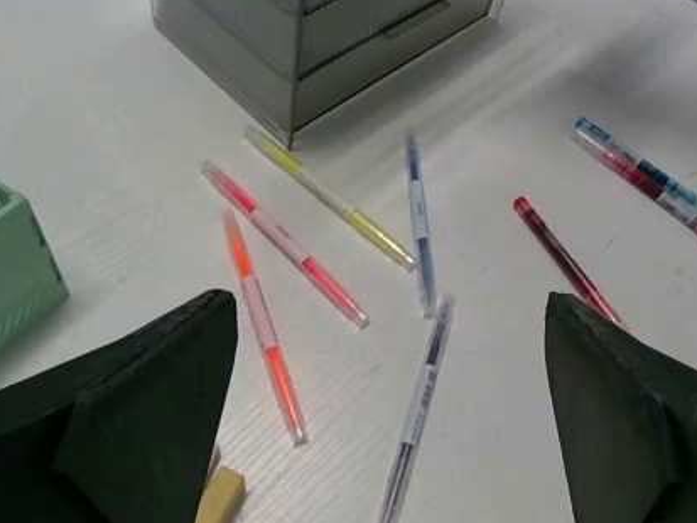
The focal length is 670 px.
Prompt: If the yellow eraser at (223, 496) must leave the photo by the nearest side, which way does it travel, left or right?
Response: left

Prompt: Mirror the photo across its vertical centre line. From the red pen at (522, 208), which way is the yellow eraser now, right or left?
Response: right

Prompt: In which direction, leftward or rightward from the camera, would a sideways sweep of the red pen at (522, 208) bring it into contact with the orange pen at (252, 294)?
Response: leftward

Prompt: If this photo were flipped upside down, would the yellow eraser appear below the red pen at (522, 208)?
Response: no

